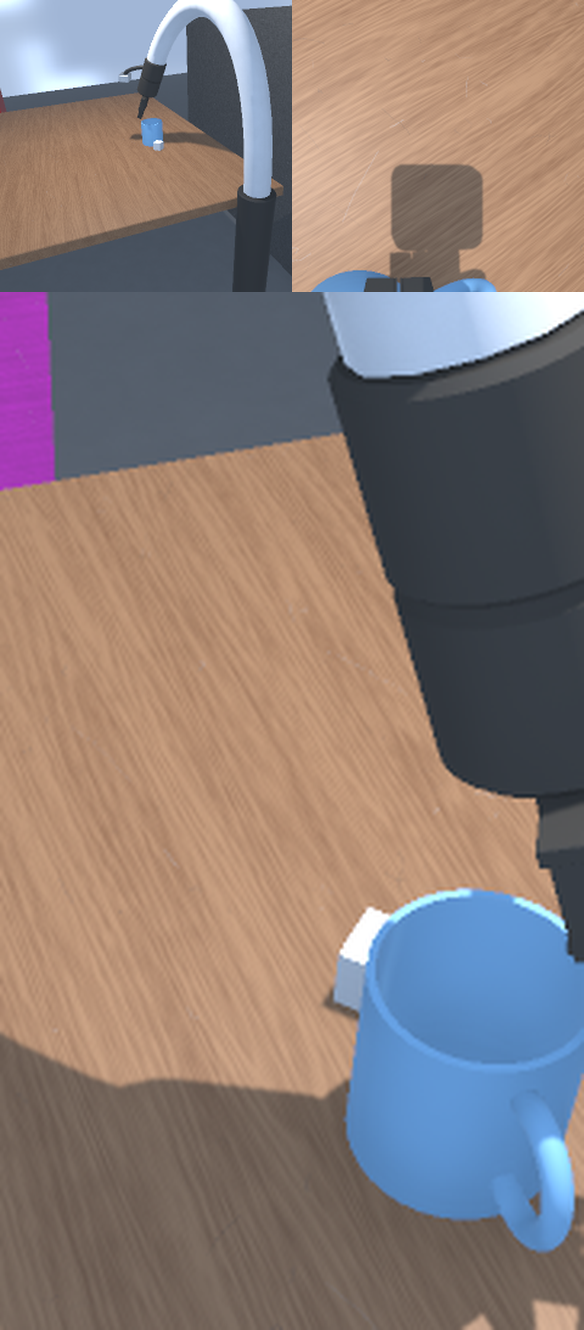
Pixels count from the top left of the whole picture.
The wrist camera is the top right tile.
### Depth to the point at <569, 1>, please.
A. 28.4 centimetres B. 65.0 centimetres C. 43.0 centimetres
A

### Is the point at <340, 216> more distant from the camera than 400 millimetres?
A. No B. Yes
A

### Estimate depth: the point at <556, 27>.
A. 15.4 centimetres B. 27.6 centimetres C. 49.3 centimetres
B

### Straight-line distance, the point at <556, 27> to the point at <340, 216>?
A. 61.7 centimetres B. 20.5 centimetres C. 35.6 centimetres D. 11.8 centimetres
B

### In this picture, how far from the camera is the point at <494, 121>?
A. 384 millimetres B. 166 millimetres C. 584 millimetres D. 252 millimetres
D

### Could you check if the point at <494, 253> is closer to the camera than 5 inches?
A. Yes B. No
B

